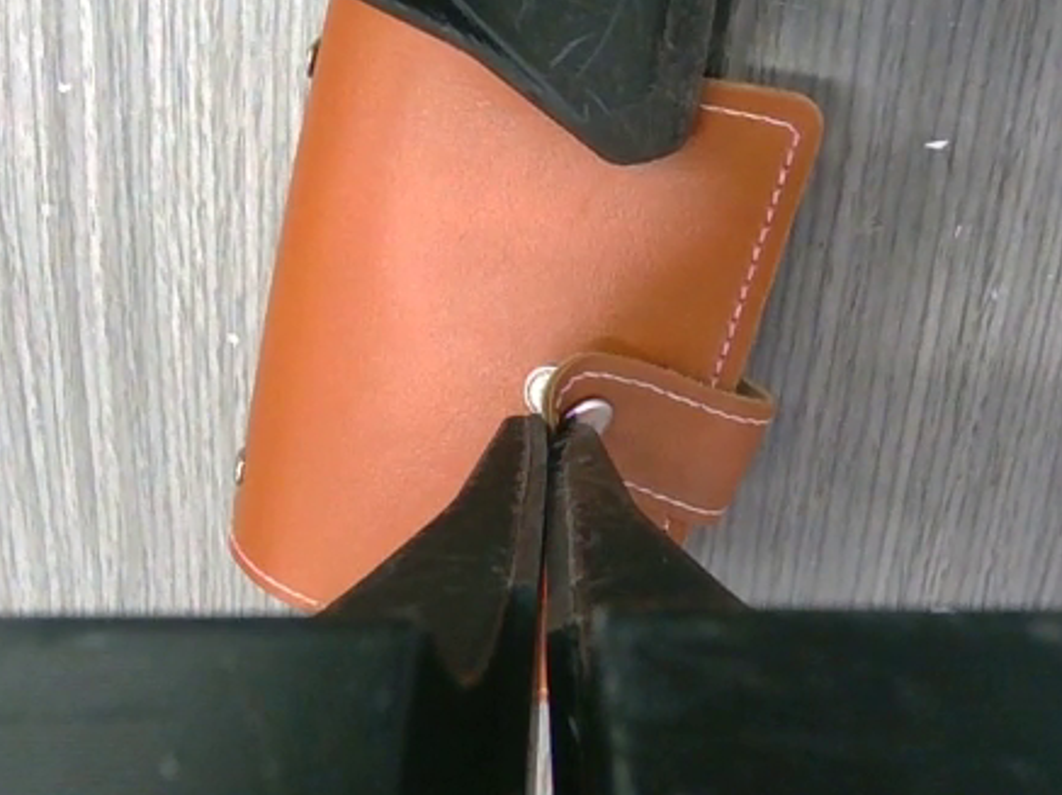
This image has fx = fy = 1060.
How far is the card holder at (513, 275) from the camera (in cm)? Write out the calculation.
Physical span ≈ 7.5 cm
Edge pixels: (269, 291), (742, 380)
Span in the image = √((742 - 269)² + (380 - 291)²) = 481 px
Distance = focal length · physical span / span in the image = 1060 · 7.5 / 481 = 16.5 cm
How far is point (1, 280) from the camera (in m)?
0.198
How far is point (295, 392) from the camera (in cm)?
16.4
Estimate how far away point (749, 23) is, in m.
0.157
